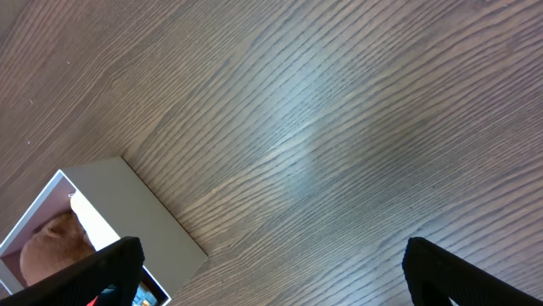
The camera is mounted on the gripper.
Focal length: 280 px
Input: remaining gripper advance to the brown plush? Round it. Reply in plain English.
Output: The approach depth from the fingertips to the brown plush is about 20 centimetres.
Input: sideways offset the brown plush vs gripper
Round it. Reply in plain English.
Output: Measured left/right from the fingertips, the brown plush sits 28 centimetres left.
